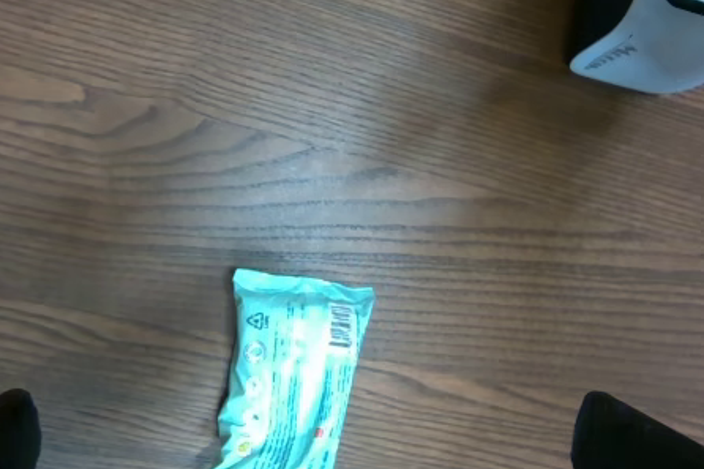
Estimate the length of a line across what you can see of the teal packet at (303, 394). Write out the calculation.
Physical span ≈ 6.8 cm
Edge pixels: (229, 382), (347, 402)
Span in the image = √((347 - 229)² + (402 - 382)²) = 120 px
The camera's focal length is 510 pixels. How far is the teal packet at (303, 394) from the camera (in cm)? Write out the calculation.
Distance = focal length · physical span / span in the image = 510 · 6.8 / 120 = 28.9 cm
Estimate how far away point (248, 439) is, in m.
0.283
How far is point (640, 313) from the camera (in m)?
0.355
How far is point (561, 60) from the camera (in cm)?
33.6
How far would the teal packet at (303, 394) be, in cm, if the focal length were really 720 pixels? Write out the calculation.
Distance = focal length · physical span / span in the image = 720 · 6.8 / 120 = 40.8 cm
